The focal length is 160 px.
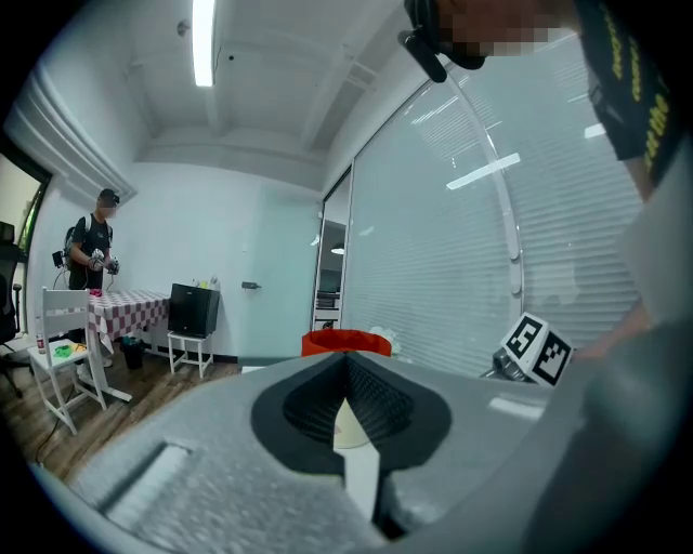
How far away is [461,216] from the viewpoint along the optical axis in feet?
1.72

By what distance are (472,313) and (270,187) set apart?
2516mm

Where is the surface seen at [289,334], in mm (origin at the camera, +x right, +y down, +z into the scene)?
(-718, 804, 1998)

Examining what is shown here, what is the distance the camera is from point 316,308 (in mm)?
2169

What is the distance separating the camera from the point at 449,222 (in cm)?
57.1

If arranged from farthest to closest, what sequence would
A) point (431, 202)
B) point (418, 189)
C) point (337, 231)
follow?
point (337, 231), point (418, 189), point (431, 202)

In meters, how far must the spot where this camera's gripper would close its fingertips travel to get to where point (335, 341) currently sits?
0.31

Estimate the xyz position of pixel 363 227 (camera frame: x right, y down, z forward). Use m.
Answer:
(0.136, -0.335, 1.167)

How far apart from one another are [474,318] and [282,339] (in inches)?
81.58

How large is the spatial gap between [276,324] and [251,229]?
124.2 centimetres

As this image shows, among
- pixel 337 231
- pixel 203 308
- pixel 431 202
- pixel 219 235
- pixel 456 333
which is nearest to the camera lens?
pixel 456 333

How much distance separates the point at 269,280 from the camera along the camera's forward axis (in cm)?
194.1

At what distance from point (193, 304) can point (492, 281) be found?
2.14 meters

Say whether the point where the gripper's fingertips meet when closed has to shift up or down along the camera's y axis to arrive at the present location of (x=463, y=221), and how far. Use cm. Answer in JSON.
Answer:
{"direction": "up", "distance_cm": 24.9}

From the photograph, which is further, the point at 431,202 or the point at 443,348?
the point at 431,202

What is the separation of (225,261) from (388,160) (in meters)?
2.00

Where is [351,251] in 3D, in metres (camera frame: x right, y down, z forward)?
(0.053, -0.174, 1.284)

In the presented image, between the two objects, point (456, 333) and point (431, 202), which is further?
point (431, 202)

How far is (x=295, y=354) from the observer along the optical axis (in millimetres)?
2003

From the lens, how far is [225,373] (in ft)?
4.68

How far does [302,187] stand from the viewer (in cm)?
222.7

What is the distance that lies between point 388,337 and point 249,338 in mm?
1874

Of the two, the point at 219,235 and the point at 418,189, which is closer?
the point at 418,189

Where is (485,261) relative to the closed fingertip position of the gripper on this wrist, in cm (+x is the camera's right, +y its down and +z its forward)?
(45.2, -9.3, 32.6)

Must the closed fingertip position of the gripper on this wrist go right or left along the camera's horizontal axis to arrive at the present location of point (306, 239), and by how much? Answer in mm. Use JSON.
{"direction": "left", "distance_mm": 526}

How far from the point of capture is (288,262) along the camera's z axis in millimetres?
2059

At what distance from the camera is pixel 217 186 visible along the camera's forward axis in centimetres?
169.4
